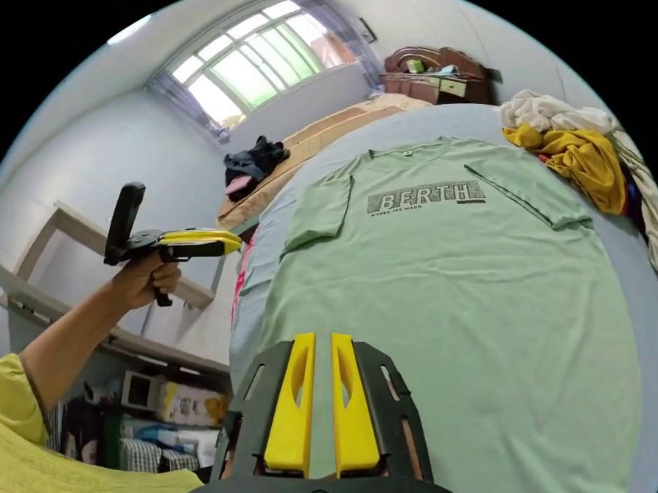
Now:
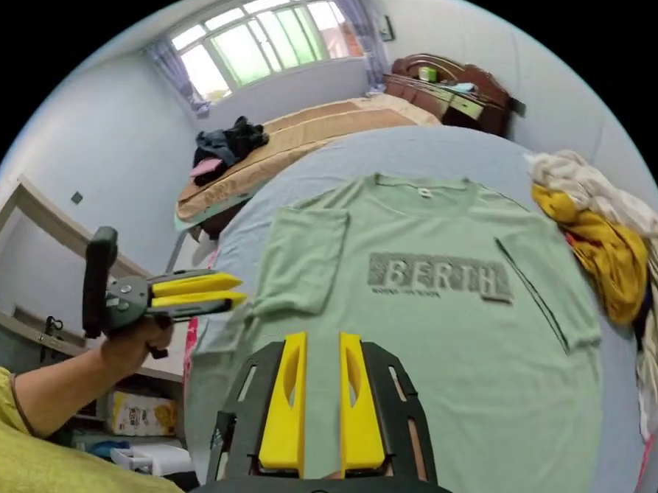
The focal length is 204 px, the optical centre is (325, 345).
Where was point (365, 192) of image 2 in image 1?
[362, 163]
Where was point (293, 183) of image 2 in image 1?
[311, 172]
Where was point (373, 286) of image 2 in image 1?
[371, 213]
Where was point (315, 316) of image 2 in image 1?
[332, 238]
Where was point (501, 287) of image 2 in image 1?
[474, 193]
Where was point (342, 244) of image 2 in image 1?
[349, 195]
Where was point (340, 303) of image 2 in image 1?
[349, 228]
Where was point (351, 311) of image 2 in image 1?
[357, 230]
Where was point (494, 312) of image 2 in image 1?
[471, 208]
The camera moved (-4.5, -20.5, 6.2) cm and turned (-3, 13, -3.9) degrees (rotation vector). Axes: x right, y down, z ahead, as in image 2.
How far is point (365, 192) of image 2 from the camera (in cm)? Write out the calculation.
Match in image 1: (362, 163)
Lens distortion: too large to triangulate
Estimated depth ≈ 39.1 cm
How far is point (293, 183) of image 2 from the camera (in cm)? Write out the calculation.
Match in image 1: (311, 172)
Lens distortion: too large to triangulate
Estimated depth ≈ 48.3 cm
